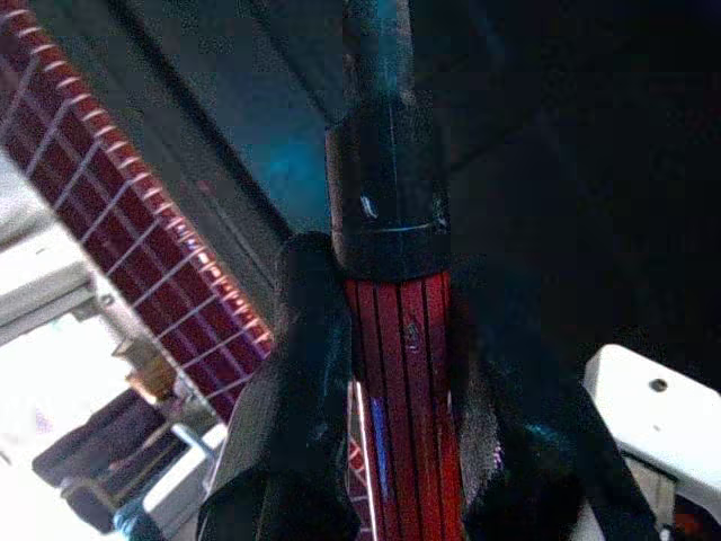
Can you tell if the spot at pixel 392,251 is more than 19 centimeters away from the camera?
no

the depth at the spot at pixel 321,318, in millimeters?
77 millimeters

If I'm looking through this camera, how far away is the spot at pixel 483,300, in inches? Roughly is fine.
3 inches

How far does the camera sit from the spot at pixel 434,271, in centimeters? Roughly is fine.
8 centimeters

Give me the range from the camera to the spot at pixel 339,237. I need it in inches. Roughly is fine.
3 inches

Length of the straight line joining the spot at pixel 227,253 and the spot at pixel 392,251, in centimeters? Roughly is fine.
48 centimeters

